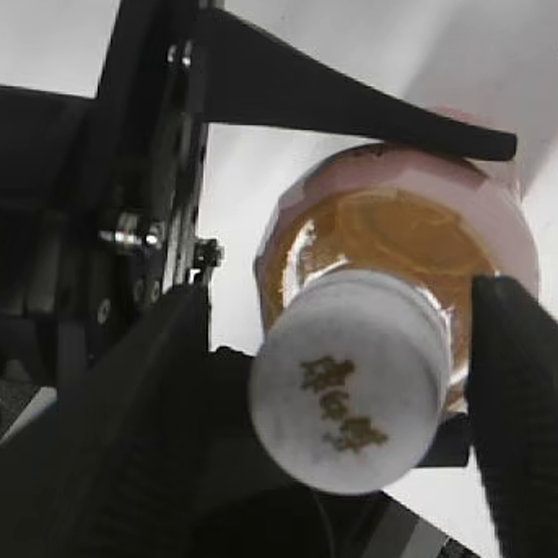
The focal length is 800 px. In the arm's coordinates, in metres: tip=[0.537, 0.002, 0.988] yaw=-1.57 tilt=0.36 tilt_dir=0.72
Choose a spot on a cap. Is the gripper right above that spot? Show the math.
Cap: at (348, 401)
Going straight down, the gripper lands at: (340, 341)
Error right in the image ≈ 0.002 m
Error up in the image ≈ -0.007 m
Image right, in the arm's axes = (cos(yaw), sin(yaw)) = (cos(-1.57), sin(-1.57)) = (0.001, -1.000)
Image up, in the arm's axes = (-sin(yaw), cos(yaw)) = (1.000, 0.001)
Move = error right · image right + error up · image up = 0.002 · (0.001, -1.000) + (-0.007) · (1.000, 0.001) = (-0.007, -0.002) m
Target = tip + move = (0.537, 0.002) + (-0.007, -0.002) = (0.530, 0.000) m
Distance to move = √((-0.007)² + (-0.002)²) = 0.007 m
Lined up (within 0.02 m)? 0.007 < 0.02, so yes
